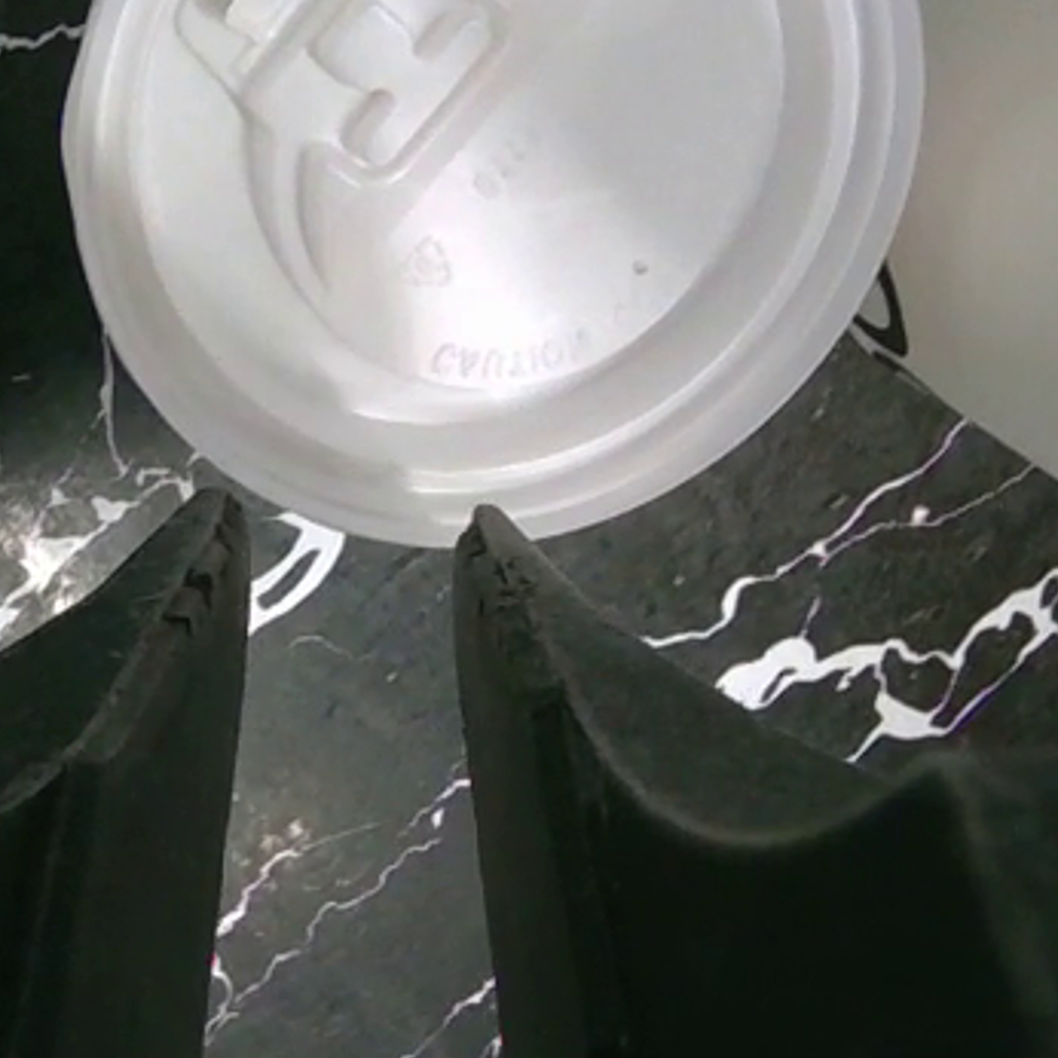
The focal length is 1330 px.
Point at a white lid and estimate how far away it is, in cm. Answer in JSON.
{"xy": [490, 123], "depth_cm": 14.3}
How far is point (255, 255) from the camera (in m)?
0.143
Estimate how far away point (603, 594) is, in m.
0.208
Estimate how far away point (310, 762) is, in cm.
20.1
